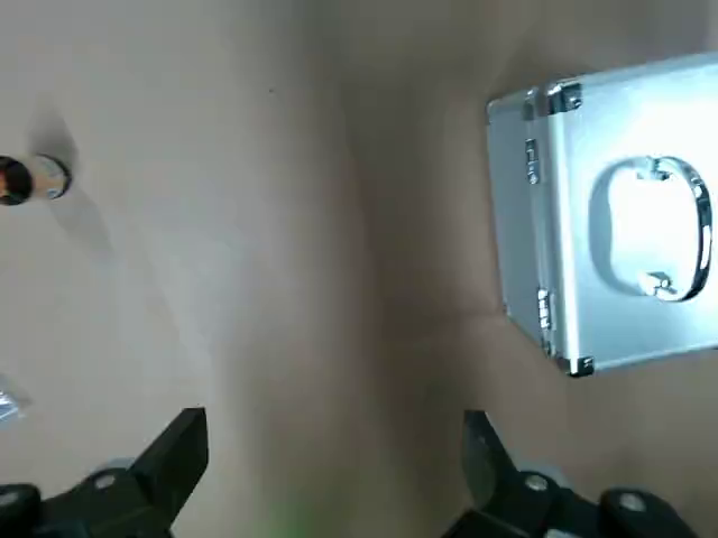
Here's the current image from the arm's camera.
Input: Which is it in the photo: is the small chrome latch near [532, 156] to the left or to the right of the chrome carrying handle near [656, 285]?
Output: left
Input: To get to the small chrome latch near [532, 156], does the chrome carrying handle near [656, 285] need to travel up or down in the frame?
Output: up
